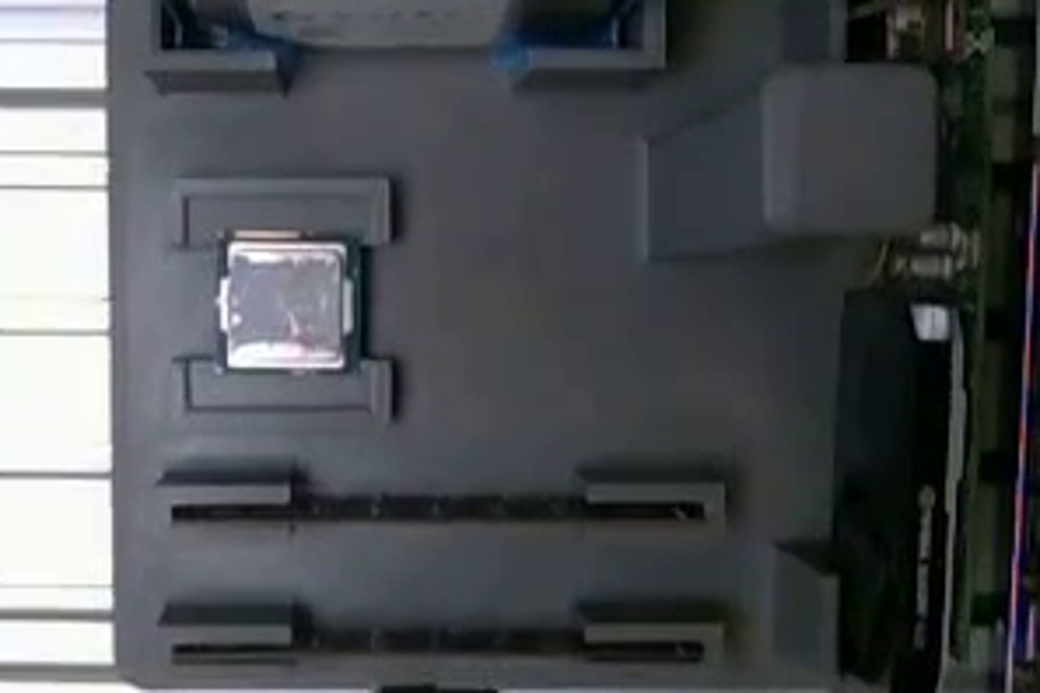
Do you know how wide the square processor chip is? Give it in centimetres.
3.5 centimeters
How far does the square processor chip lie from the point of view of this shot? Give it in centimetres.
35.6 centimeters
